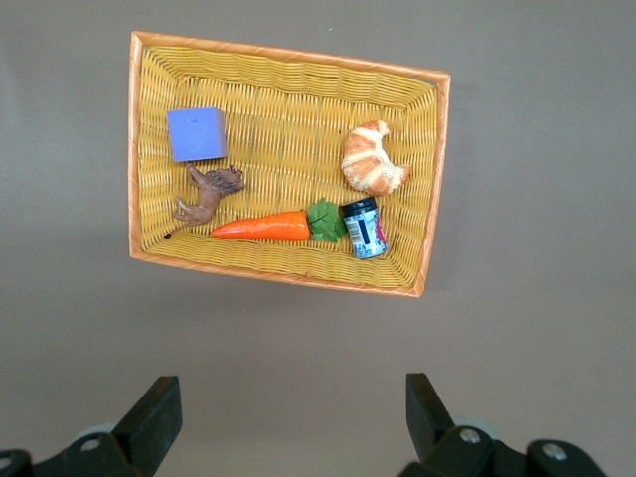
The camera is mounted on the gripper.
<question>How big is the gap between the gripper tips and the croissant located at x=370, y=171? Use centimeters. Tell me briefly.</question>
<answer>The distance separating the croissant located at x=370, y=171 from the fingertips is 37.3 centimetres.</answer>
<question>How distant is the brown wicker basket located at x=290, y=104 from the gripper fingertips? Use centimeters. Tell me briefly.</question>
<answer>Measured from the fingertips, the brown wicker basket located at x=290, y=104 is 44.0 centimetres away.</answer>
<question>How far away from the fingertips is the carrot located at x=285, y=226? Use centimeters. Tell me briefly.</question>
<answer>The distance from the fingertips to the carrot located at x=285, y=226 is 36.7 centimetres.</answer>
<question>Quick sanity check: is the block located at x=197, y=128 closer than 50 centimetres to the end effector tips?</question>
<answer>yes</answer>
